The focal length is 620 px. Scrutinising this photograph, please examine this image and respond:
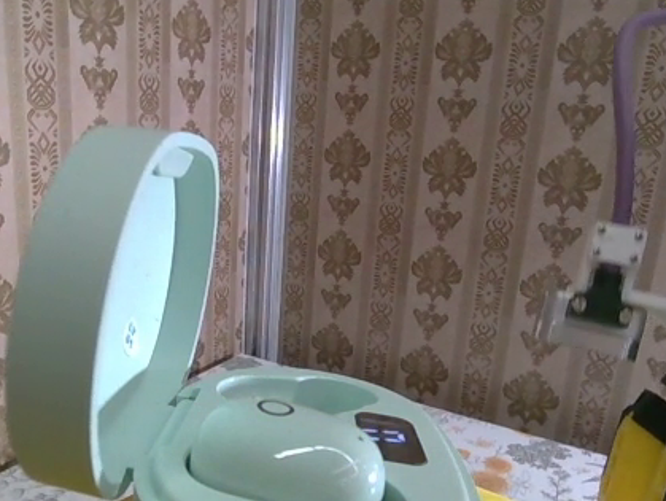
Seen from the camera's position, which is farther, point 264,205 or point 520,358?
point 264,205

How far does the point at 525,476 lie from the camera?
629mm

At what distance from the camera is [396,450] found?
0.08 m

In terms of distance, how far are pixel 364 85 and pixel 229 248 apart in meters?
0.28

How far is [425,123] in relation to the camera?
0.79m

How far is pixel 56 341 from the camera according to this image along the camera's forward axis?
0.06 metres

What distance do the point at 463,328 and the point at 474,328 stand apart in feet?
0.05

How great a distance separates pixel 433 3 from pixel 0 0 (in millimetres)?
477

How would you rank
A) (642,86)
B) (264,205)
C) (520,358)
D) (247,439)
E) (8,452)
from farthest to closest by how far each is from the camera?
(264,205)
(520,358)
(642,86)
(8,452)
(247,439)

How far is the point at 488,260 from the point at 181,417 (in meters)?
0.73

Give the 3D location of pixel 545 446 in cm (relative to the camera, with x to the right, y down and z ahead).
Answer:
(24.1, 22.2, 69.8)

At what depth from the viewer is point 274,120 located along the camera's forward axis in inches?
33.85

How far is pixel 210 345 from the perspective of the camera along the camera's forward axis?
860 mm

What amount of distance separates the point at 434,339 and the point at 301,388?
748mm

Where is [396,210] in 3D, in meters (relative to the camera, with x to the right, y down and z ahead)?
(0.082, -0.051, 0.824)

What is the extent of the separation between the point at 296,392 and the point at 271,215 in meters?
0.80

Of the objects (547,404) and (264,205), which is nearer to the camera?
(547,404)

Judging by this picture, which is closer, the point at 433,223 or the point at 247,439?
the point at 247,439

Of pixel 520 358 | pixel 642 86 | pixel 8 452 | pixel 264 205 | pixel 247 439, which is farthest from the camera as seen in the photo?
pixel 264 205

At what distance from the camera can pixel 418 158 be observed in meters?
0.80

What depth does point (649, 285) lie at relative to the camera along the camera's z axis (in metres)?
0.70

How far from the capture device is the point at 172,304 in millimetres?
97

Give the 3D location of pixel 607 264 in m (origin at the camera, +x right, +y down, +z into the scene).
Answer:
(0.109, 0.006, 0.251)
